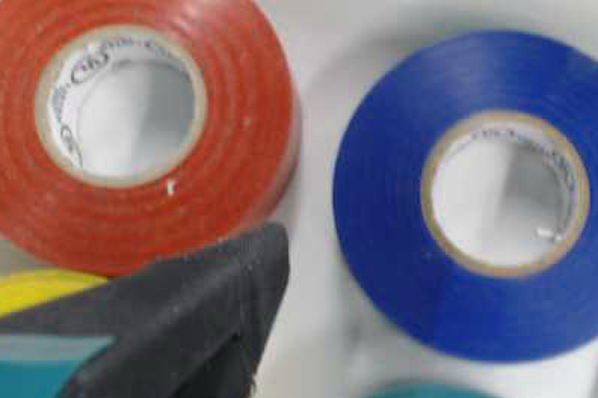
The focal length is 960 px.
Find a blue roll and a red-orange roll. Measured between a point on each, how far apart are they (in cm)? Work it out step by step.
Blue roll: pixel (378, 208), depth ≈ 21.0 cm
Red-orange roll: pixel (236, 142), depth ≈ 20.3 cm
Gap in the image plane ≈ 3.3 cm
Depth gap = 21.0 − 20.3 = 0.7 cm
Total distance = √(gap in the image plane² + depth gap²) = √(3.3² + 0.7²) = 3.4 cm
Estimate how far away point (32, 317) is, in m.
0.112
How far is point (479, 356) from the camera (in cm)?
20.6
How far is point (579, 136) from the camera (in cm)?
21.4
